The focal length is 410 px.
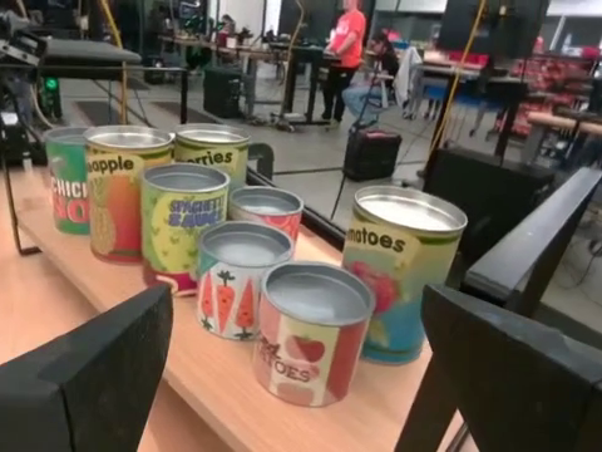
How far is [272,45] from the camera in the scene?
171.35 inches

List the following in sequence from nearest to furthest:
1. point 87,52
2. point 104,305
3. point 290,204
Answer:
point 104,305 < point 290,204 < point 87,52

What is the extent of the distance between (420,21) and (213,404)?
196.91 inches

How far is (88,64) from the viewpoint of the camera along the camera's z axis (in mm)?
918

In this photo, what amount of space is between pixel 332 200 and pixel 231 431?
310.4 centimetres

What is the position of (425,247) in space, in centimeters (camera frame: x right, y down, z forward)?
(8.3, 1.5, 28.0)

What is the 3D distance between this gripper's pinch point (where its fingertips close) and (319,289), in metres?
0.14

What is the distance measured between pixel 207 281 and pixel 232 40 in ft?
15.14

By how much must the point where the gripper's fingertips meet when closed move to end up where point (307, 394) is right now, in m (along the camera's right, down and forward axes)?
(0.003, 0.075, 0.119)

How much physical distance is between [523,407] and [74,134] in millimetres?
380

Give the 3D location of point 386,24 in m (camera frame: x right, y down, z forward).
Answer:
(0.949, -2.246, 4.635)

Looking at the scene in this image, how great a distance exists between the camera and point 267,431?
211mm

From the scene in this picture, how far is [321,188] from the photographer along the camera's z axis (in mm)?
3512

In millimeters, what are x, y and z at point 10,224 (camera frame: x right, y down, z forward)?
(-333, -2, 437)

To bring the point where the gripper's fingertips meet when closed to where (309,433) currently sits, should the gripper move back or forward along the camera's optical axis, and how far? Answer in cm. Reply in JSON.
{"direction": "forward", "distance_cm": 10.7}

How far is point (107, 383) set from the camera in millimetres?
69

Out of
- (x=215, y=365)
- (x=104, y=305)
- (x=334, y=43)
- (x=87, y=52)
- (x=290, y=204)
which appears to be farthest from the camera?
(x=334, y=43)

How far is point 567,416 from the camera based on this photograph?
6.6cm

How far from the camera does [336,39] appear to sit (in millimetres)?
4250

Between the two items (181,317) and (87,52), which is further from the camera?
(87,52)

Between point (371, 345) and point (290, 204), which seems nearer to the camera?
point (371, 345)

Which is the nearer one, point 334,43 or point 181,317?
point 181,317

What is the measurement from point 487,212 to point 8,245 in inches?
99.38

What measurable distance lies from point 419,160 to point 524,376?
4.73 metres

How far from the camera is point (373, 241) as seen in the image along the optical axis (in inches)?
11.29

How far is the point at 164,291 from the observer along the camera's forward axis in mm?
98

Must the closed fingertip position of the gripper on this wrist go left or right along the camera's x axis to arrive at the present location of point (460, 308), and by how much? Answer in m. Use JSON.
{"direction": "right", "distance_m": 0.034}
